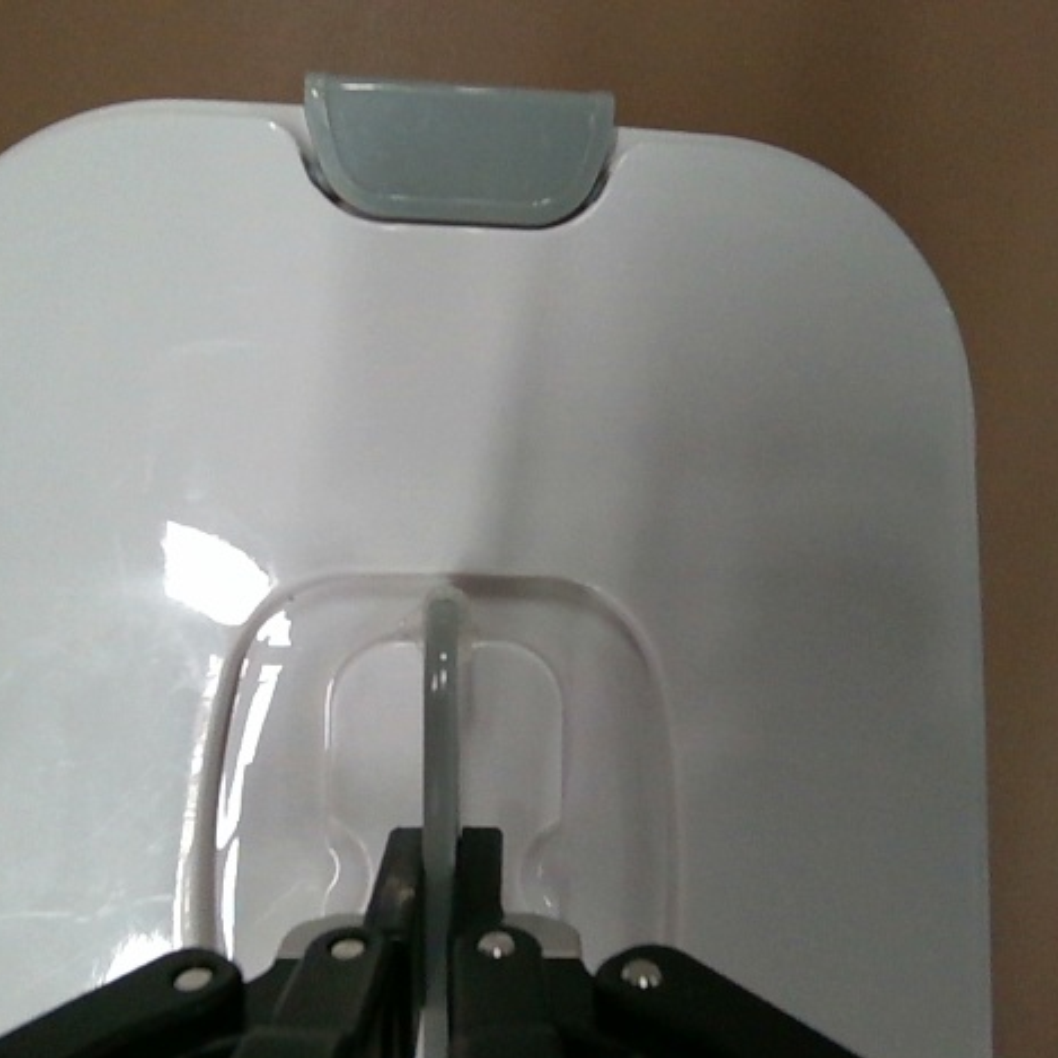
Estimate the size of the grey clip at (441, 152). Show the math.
Real size ≈ 6.5 cm
Edges: (315, 144), (605, 163)
Apparent size = √((605 − 315)² + (163 − 144)²) = 291 px
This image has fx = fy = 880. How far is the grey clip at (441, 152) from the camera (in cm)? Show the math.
Depth = focal length × real size / apparent size = 880 × 6.5 / 291 = 19.7 cm
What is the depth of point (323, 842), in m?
0.192
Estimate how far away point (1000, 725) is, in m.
0.347
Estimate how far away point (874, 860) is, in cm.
19.6
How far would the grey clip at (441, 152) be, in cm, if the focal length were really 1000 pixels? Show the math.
Depth = focal length × real size / apparent size = 1000 × 6.5 / 291 = 22.3 cm
